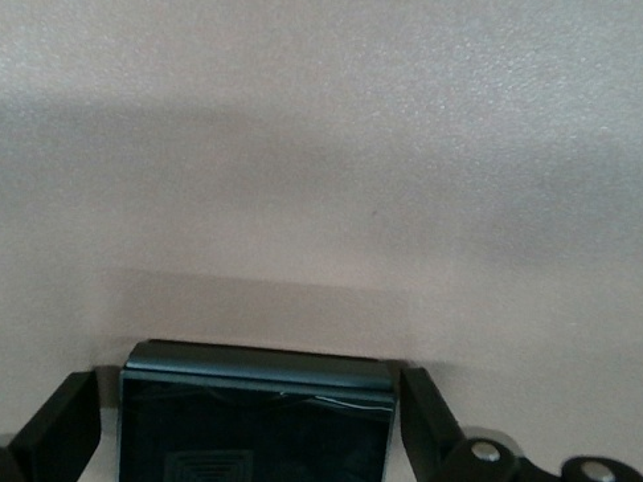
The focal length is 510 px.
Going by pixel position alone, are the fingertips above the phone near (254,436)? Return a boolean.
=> true
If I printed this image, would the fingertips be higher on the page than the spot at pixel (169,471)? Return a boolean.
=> true
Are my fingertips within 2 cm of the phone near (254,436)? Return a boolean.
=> false
